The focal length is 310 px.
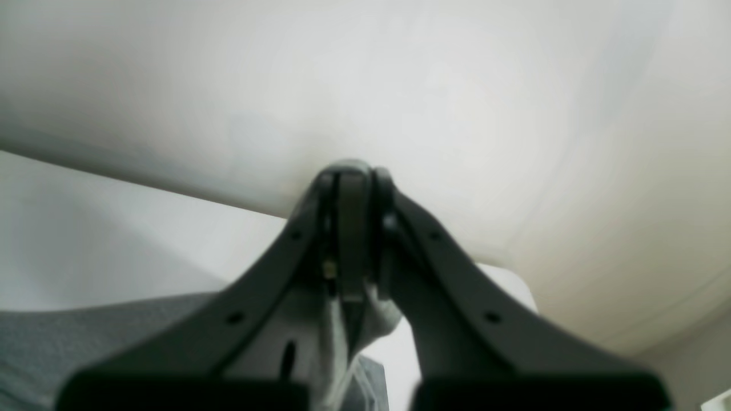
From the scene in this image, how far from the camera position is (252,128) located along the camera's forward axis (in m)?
0.555

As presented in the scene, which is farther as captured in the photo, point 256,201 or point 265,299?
point 256,201

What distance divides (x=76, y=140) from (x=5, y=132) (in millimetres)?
127

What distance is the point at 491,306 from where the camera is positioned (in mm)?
62

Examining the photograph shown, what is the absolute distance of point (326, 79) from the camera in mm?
498

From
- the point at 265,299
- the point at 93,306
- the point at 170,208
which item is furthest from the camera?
the point at 170,208

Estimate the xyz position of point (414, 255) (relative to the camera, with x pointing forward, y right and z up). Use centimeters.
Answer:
(8.1, 1.2, -1.3)

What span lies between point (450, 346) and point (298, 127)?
0.532 metres

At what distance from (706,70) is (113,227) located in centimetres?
96.0

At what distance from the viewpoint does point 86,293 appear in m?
0.408

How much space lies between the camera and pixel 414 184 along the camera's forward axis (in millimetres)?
624

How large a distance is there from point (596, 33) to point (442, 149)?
274 mm

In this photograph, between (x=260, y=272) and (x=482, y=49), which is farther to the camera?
(x=482, y=49)

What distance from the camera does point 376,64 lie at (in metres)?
0.482

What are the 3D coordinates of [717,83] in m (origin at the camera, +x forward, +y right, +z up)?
(0.490, 0.560, 0.197)

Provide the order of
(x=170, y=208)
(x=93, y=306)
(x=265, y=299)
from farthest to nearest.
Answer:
(x=170, y=208) → (x=93, y=306) → (x=265, y=299)

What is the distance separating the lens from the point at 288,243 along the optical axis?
0.268ft

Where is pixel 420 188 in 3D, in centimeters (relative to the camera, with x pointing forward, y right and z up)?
(63.0, 10.6, 3.6)

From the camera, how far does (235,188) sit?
641 millimetres

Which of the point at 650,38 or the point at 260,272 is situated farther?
the point at 650,38

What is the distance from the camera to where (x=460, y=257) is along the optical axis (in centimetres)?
7.7

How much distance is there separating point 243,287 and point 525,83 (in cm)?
55.4

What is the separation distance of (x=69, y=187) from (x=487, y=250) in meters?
0.824
